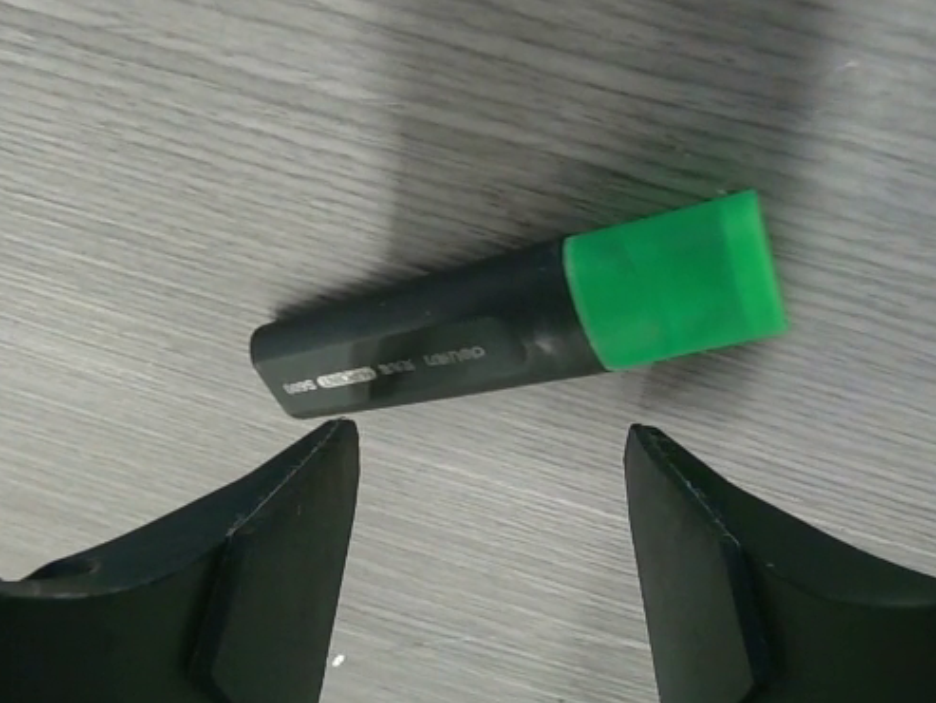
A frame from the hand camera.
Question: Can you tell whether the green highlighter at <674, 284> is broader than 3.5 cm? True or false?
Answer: False.

